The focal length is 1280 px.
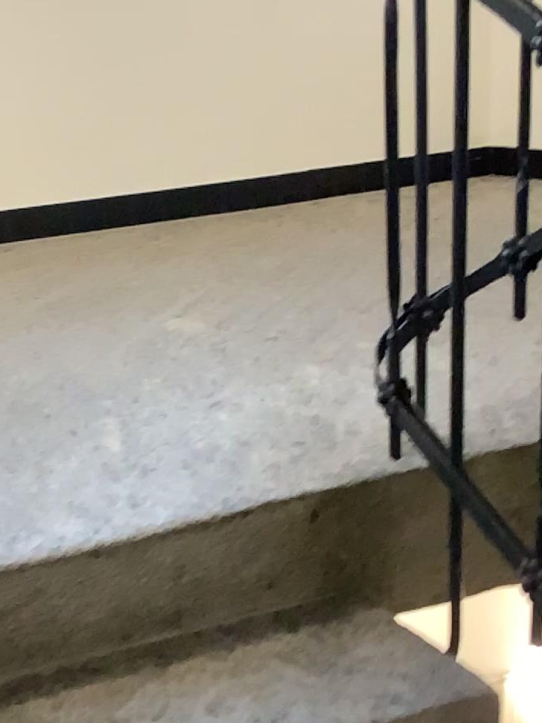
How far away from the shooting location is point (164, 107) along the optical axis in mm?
3806

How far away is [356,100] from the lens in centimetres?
406

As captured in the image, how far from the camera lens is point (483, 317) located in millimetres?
2264

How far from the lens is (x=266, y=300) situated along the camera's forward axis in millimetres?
2707

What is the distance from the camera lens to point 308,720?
1362 mm

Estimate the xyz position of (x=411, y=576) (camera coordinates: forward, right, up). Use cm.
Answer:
(171, 19, -29)

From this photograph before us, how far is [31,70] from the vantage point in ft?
11.8

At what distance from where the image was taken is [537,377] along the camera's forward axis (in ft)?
4.83

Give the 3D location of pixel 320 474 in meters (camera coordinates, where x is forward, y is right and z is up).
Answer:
(1.67, 0.06, -0.15)

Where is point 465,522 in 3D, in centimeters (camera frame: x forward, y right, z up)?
(170, 25, -21)

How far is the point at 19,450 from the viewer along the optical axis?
182cm

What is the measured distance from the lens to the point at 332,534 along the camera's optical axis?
1.65 metres
